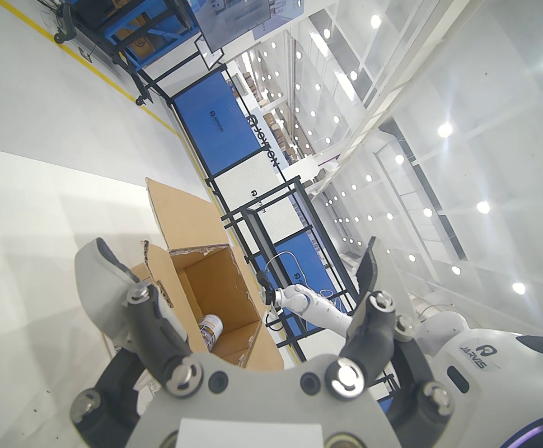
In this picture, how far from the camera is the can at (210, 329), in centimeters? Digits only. 48.7
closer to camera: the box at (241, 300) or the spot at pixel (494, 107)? box at (241, 300)
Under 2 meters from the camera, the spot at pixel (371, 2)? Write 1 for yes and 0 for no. 0
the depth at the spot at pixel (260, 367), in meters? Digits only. 0.416
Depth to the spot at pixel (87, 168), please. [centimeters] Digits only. 129.1
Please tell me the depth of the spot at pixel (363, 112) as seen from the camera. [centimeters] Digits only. 481.1
